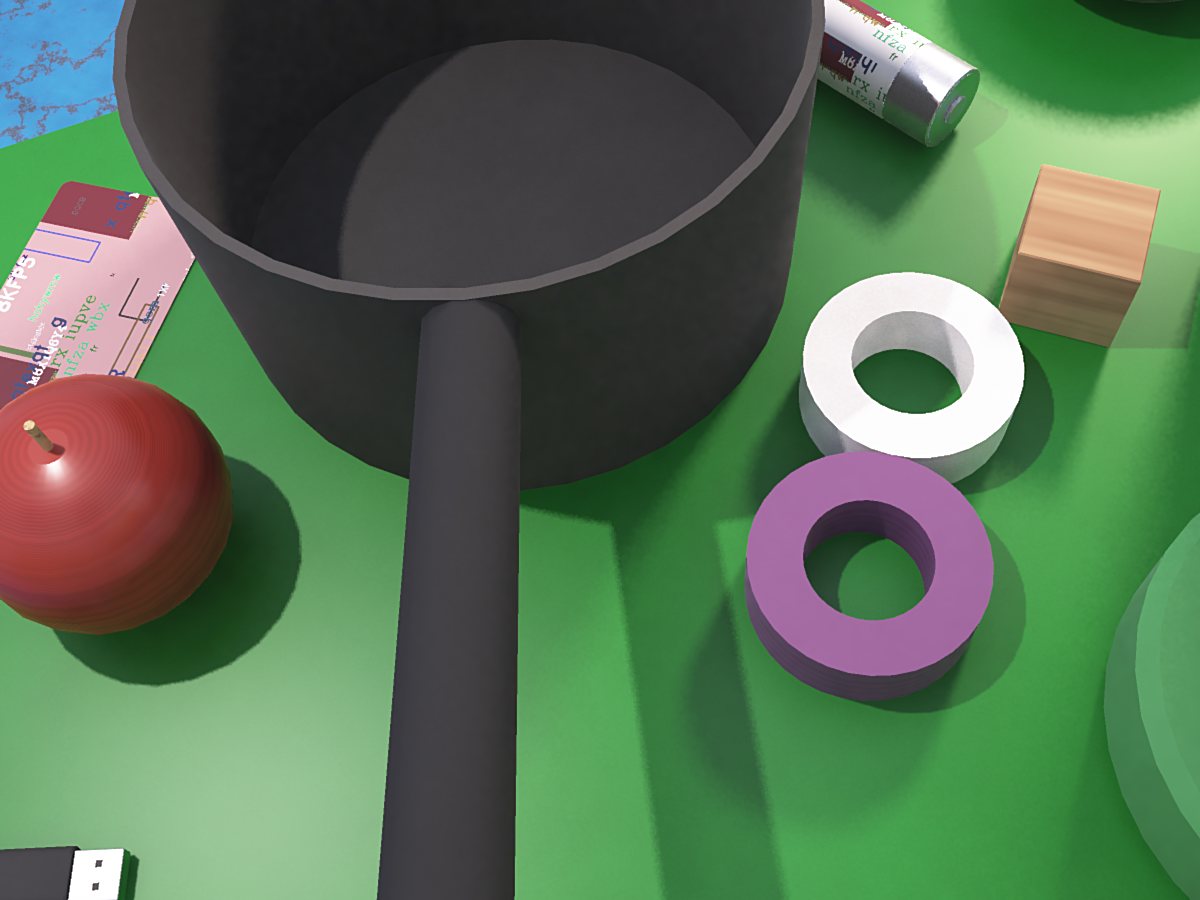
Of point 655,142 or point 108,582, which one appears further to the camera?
point 655,142

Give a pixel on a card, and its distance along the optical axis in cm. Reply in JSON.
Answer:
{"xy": [89, 288], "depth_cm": 40.9}

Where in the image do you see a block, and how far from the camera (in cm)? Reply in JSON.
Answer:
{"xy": [1079, 255], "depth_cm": 35.4}

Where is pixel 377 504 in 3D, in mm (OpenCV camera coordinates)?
(-60, 15, 369)

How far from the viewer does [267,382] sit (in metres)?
0.390

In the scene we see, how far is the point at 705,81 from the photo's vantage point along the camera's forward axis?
1.381ft

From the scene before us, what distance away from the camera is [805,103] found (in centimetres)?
30.8

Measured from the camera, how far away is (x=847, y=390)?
35.4 centimetres

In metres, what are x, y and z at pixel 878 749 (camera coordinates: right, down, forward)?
(0.067, 0.072, 0.328)

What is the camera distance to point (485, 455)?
25.9 cm

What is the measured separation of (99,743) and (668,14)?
262 mm

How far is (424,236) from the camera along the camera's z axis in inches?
15.98

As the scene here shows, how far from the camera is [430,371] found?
0.899 ft

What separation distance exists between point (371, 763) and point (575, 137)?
7.86 inches

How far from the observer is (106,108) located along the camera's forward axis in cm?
142.5

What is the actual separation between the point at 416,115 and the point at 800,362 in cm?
14.8

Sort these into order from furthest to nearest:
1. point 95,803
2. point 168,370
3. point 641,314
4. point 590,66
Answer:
1. point 590,66
2. point 168,370
3. point 95,803
4. point 641,314

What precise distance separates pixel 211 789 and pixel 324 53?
0.220 meters

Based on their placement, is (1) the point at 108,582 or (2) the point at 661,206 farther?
(2) the point at 661,206
